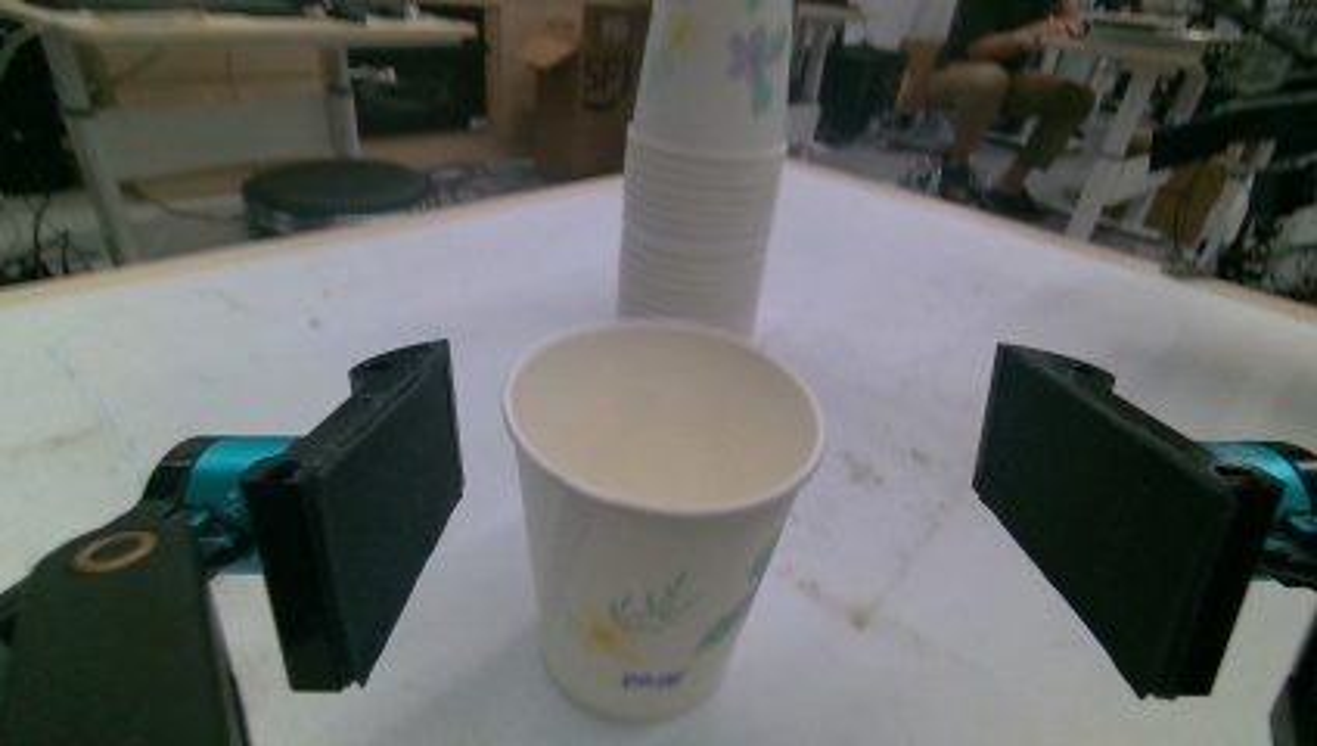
**Tell me if the cup at 666,424 would slide into a 10 cm opening without touching the sides. (Y/N)**
Y.

**How long is it, the cup at 666,424? Tell me briefly.**
Around 9.6 cm, longest side.

**Distance of the cup at 666,424 from the lens? Tell me briefly.**
Maybe 17.0 cm.

